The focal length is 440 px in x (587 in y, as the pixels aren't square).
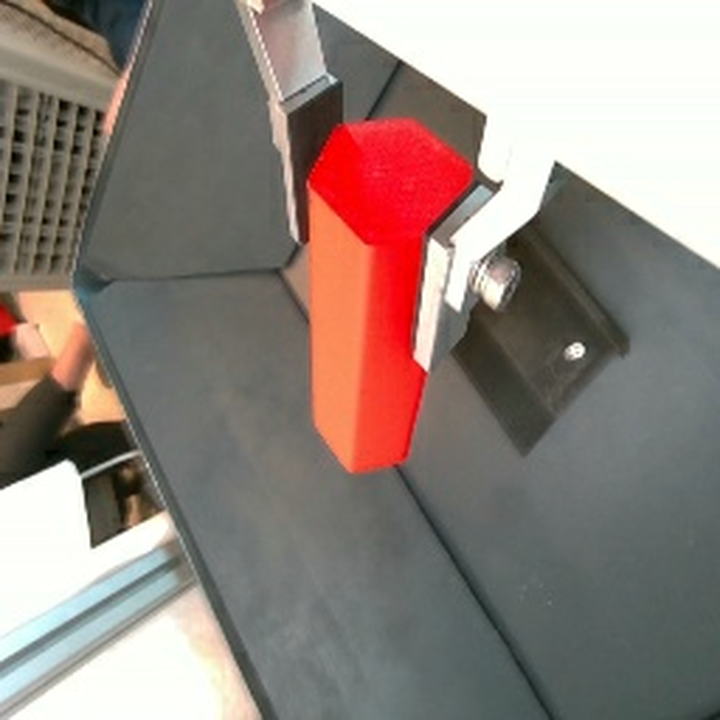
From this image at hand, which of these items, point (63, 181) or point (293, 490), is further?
point (63, 181)

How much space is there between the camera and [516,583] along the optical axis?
41.8 centimetres

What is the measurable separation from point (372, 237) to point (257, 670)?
38.9cm

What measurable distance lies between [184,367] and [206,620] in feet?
0.711

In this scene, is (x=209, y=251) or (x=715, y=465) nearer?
(x=715, y=465)

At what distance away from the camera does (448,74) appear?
7.8 cm

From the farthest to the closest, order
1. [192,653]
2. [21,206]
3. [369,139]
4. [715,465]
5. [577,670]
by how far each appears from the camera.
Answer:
[21,206]
[192,653]
[577,670]
[715,465]
[369,139]

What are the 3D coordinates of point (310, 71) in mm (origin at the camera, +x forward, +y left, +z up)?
(131, 12, 65)

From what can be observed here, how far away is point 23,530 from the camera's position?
0.408m

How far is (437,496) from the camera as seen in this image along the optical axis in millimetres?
454

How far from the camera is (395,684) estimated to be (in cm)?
40.5

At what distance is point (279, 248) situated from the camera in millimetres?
514

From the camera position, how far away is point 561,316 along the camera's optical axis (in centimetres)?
37.2

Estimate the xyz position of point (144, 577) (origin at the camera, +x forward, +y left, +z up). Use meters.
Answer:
(0.452, 0.215, -0.170)

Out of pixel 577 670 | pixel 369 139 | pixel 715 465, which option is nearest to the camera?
pixel 369 139

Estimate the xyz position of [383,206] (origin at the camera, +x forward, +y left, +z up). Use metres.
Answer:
(0.120, -0.009, 0.031)

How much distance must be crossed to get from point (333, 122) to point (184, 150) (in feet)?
1.254

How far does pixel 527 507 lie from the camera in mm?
406

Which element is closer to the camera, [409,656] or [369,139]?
[369,139]

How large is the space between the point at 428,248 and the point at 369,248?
0.60 inches

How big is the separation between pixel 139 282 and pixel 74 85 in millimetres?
752

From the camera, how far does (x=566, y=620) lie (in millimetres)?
397
